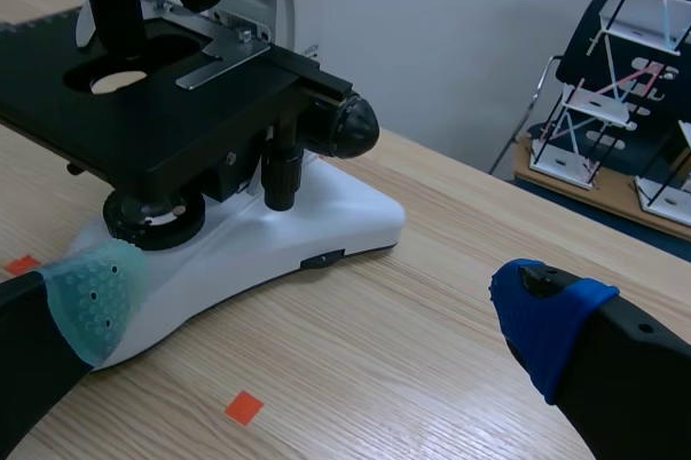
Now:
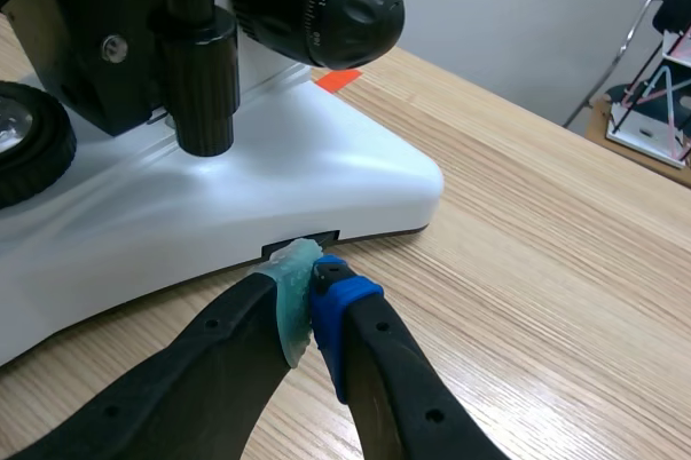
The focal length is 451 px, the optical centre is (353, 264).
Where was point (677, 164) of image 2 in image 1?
[586, 186]
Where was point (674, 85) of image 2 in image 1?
[575, 125]
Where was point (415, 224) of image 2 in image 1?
[389, 243]
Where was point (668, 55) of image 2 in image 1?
[566, 103]
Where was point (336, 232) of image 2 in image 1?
[342, 250]
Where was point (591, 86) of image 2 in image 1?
[515, 126]
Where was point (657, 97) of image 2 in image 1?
[563, 135]
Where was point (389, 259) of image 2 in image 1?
[375, 265]
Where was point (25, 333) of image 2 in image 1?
[179, 316]
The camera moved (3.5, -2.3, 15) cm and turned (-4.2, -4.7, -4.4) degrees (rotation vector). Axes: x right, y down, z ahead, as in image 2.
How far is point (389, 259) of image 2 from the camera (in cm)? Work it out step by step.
In image 1: (375, 265)
Lens distortion: small
With the camera's turn undone = (375, 265) rotated by (4.2, 4.7, 4.4) degrees = (414, 235)
Disparity in x = 414 - 389 = 25 px
Pixels from centre = 414 - 353 = 61 px
Depth = (focal length · move right - pixels from centre · move ahead) / disparity = (451 · 3.5 - 61 · 15) / 25 = (1578.5 - 915) / 25 = 663.5 / 25 = 26.5 cm
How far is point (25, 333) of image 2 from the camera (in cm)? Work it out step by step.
In image 1: (179, 316)
Lens distortion: small
With the camera's turn undone = (179, 316) rotated by (4.2, 4.7, 4.4) degrees = (219, 270)
Disparity in x = 219 - 25 = 194 px
Pixels from centre = 219 - 353 = -134 px
Depth = (focal length · move right - pixels from centre · move ahead) / disparity = (451 · 3.5 - (-134) · 15) / 194 = (1578.5 - (-2010)) / 194 = 3588.5 / 194 = 18.5 cm
